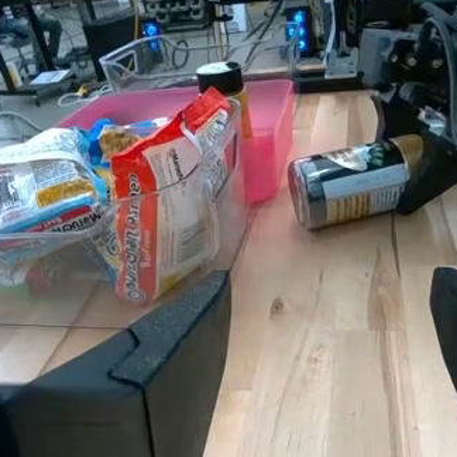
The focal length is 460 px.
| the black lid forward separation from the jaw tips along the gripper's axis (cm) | 36 |
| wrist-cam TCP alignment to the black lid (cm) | left: 8, up: 2 |
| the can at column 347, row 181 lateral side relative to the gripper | right |
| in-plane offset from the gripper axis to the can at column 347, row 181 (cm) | right: 3, down: 5 |
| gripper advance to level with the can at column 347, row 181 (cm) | 26 |
